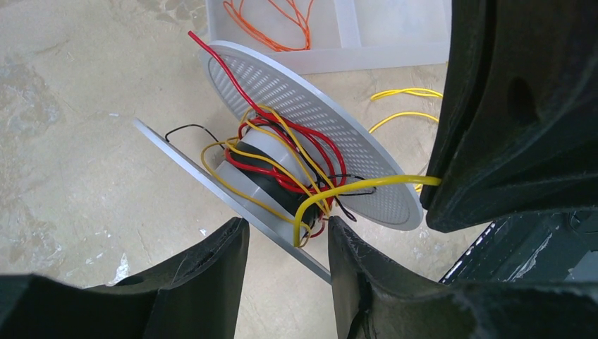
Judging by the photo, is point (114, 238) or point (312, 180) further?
point (114, 238)

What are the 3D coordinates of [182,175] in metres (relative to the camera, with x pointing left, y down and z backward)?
(0.126, 0.003, -0.315)

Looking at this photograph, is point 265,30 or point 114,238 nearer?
point 114,238

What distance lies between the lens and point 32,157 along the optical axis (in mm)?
293

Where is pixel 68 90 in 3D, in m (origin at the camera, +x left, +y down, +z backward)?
(0.238, -0.082, -0.303)

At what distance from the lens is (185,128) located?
0.319m

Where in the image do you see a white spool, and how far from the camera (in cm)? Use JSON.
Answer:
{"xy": [311, 112], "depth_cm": 16.0}

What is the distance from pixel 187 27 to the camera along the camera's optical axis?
328 millimetres

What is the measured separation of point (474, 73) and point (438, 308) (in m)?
0.054

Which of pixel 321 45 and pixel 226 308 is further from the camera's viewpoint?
pixel 321 45

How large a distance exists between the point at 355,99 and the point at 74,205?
31.6 centimetres

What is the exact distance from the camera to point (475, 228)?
1.196ft

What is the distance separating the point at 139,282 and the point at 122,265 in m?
0.279

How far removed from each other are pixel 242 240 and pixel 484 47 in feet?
0.348

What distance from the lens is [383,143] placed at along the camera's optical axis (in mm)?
355

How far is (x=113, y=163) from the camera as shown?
30.5cm

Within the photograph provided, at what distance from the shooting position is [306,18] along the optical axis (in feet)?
1.132

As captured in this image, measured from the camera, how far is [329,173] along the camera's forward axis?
200mm
